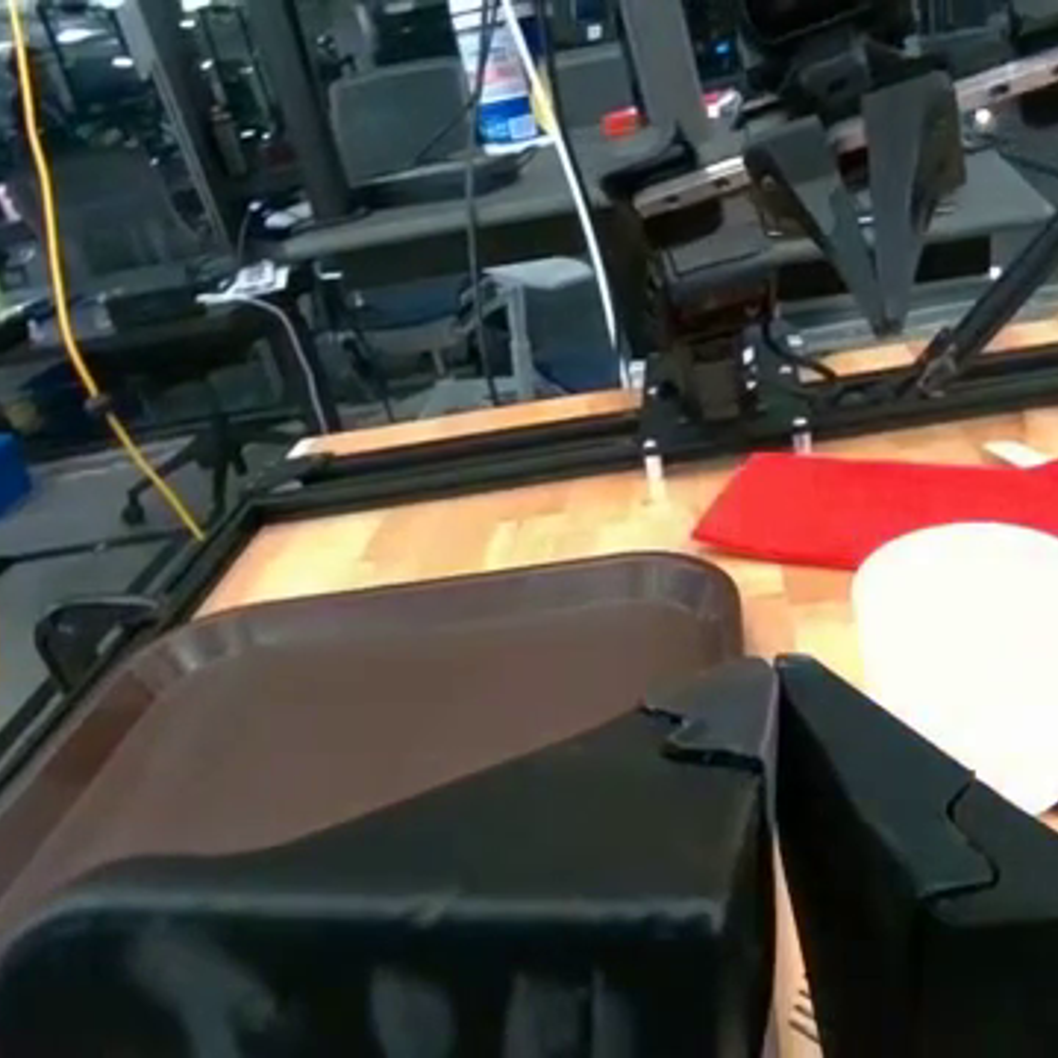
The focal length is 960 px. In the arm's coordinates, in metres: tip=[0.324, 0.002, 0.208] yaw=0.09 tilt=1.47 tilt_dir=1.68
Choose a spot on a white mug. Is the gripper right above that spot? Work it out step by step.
White mug: pixel (977, 589)
Going straight down, the gripper lands: below the image
Gap right in the image ≈ 0.091 m
Gap up in the image ≈ 0.220 m
Image right, in the arm's axes = (cos(yaw), sin(yaw)) = (cos(0.09), sin(0.09)) = (0.996, 0.090)
Image up, in the arm's axes = (-sin(yaw), cos(yaw)) = (-0.090, 0.996)
Move = gap right × image right + gap up × image up = 0.091 × (0.996, 0.090) + 0.220 × (-0.090, 0.996) = (0.071, 0.227) m
Target = tip + move = (0.324, 0.002) + (0.071, 0.227) = (0.395, 0.229) m
Distance to move = √(0.071² + 0.227²) = 0.238 m
Lined up (within 0.02 m)? 0.238 ≥ 0.02, so no
